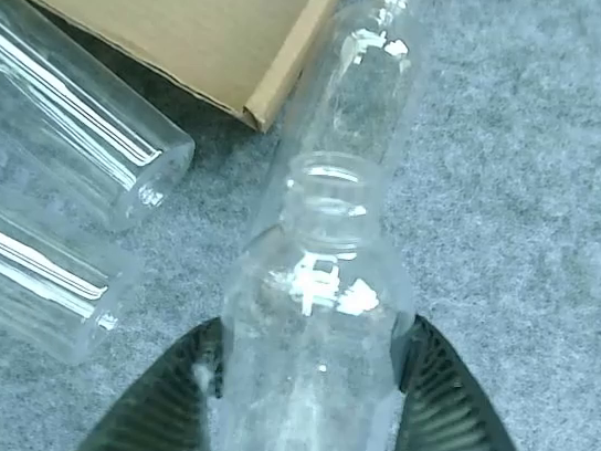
**How far from the camera would you say pixel 522,18 is in inches?**
7.5

**How far off is pixel 409,139 from whoever took this picture in inches?**
7.6

**distance camera pixel 447,221
(in inches)**
7.7

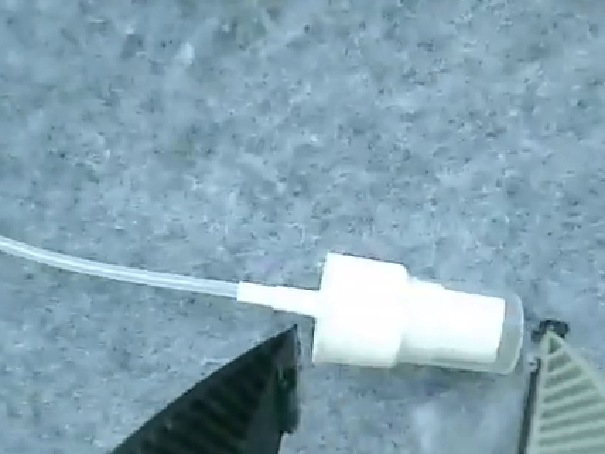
**How far from the camera would you say the thin dip tube at 50,256 is in inches?**
5.9

**How far off is pixel 297,227 from whoever took this picture in inches?**
5.4

**distance camera pixel 218,99
(in inches)**
5.1

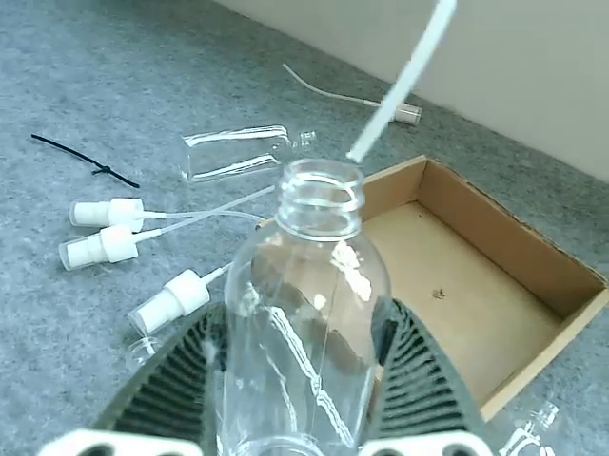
**How far from the camera would you say pixel 558,290 is in inches?**
10.9

**How far off is the box at 457,276 from whoever took this picture in inches?**
11.8

**distance camera pixel 293,247
(in inches)**
3.9

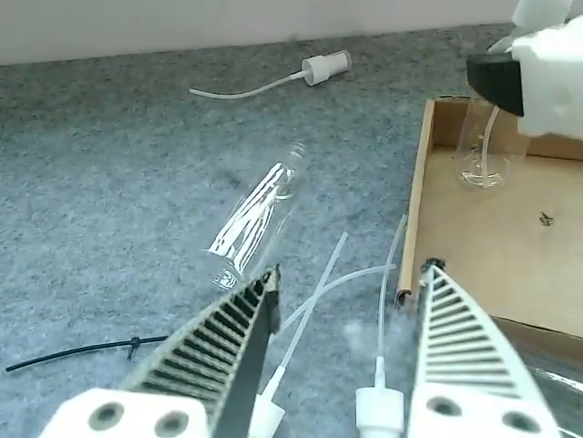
**How far from the camera would you say pixel 571,258 is in inches?**
9.5

**How far off is pixel 102,331 from whoever took this picture in inches?**
9.7

**distance camera pixel 164,326
(in inches)**
9.6

